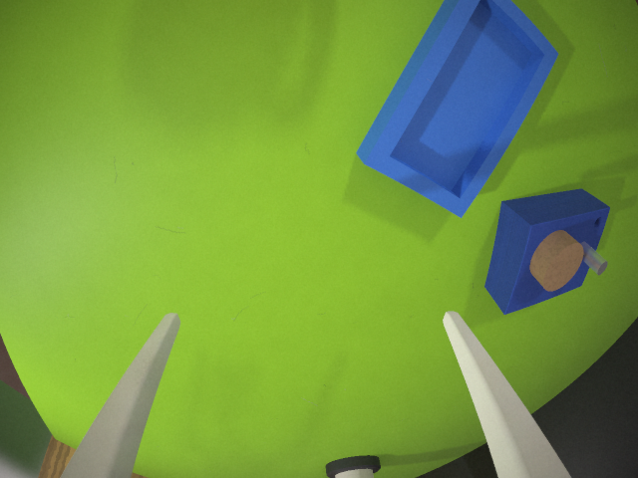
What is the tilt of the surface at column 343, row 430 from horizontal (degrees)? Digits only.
0
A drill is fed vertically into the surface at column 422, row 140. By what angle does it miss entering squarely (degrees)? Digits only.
0
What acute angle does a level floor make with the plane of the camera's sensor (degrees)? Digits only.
32
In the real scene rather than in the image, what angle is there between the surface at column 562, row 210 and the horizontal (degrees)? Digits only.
90
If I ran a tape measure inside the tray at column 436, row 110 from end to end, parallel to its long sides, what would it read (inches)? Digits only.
3
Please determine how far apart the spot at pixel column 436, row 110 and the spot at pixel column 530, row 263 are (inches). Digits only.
4
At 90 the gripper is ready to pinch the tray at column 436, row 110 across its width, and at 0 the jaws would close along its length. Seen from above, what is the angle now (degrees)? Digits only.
64
